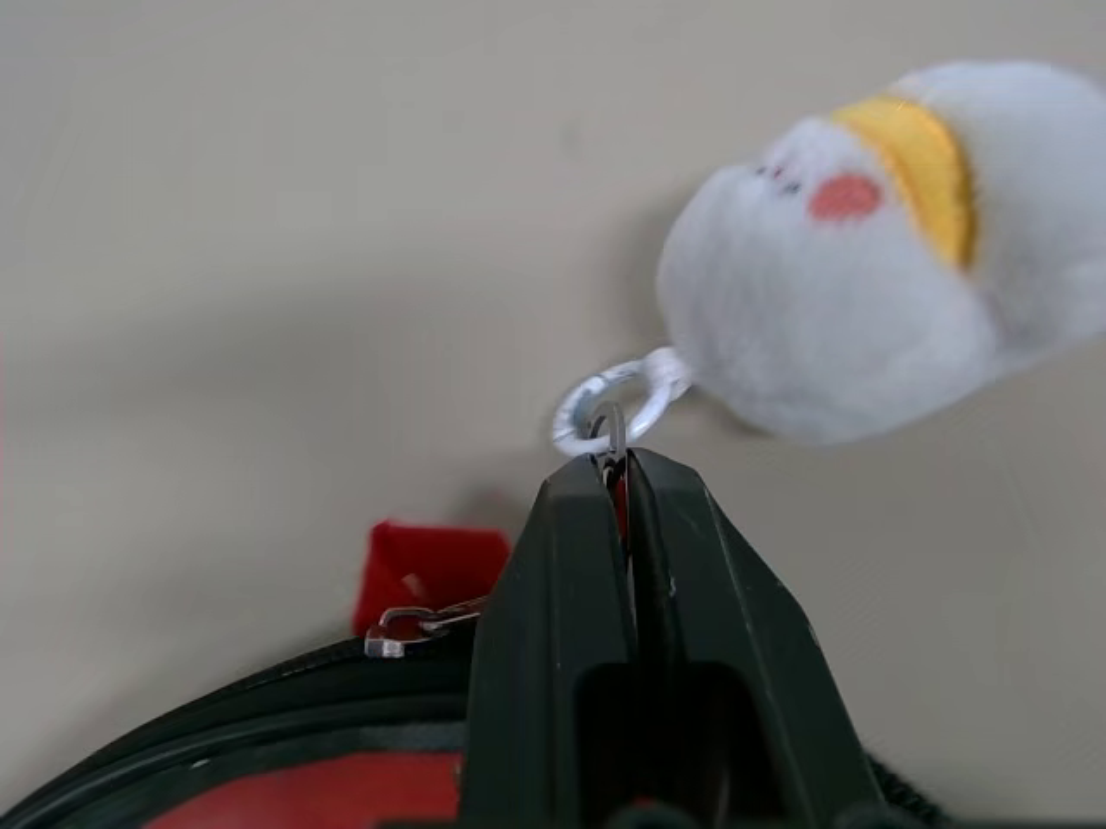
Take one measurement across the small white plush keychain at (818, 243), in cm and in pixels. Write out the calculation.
Physical size ≈ 4.7 cm
Endpoints: (776, 143), (897, 426)
Size in pixels = √((897 - 776)² + (426 - 143)²) = 308 px
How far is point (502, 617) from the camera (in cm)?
6.6
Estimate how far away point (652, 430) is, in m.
0.12
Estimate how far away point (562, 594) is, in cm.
6.6
